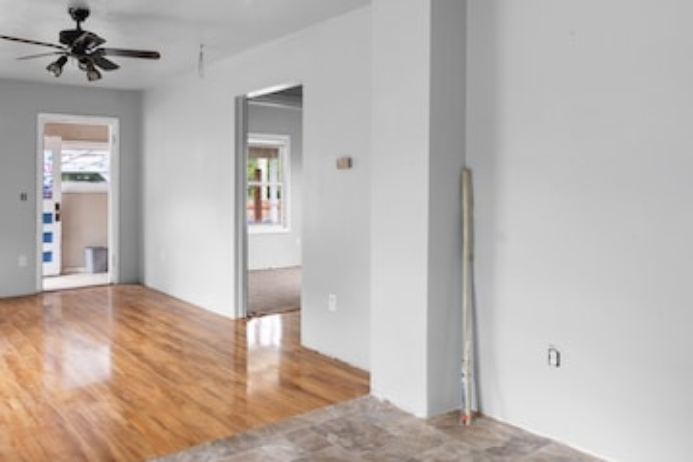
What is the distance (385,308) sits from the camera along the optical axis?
3605 mm

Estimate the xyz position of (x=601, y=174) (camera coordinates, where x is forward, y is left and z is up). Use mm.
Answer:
(2879, -1192, 274)

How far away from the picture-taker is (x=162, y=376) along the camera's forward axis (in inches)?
159

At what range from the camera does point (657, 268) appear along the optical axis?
2.72 metres

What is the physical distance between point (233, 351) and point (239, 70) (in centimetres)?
263

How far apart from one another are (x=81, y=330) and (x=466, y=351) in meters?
3.60

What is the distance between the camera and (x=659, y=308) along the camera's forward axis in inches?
107

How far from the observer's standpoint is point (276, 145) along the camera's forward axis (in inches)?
362

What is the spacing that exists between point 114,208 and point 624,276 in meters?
6.35

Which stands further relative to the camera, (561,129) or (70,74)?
(70,74)

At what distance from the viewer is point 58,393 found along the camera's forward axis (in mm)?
3691

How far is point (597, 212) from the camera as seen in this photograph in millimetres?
2907

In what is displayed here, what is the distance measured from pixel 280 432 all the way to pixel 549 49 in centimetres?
242

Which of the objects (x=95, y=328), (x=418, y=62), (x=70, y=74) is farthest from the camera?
(x=70, y=74)

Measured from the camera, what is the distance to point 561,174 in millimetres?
3036

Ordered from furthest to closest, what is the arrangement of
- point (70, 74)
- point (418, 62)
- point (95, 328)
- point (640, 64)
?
point (70, 74) > point (95, 328) > point (418, 62) > point (640, 64)

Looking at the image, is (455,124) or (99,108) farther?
(99,108)

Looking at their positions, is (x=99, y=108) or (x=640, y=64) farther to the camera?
(x=99, y=108)

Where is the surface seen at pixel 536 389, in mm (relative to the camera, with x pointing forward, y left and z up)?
(3224, -974, -817)

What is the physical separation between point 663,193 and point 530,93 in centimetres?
83

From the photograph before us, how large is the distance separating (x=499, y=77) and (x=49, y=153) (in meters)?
7.24

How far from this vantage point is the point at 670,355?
2694 mm

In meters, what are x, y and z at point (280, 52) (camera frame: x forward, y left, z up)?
(5.01, 0.58, 1.54)
